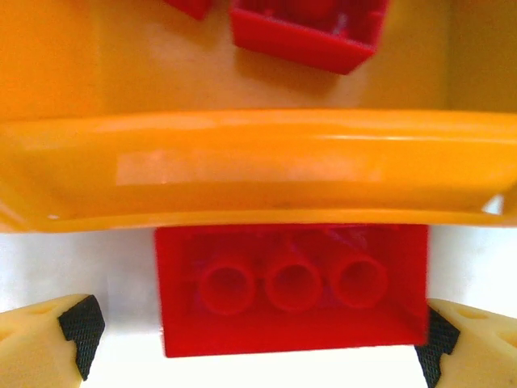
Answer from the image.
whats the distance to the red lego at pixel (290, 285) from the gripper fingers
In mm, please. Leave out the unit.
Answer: 20
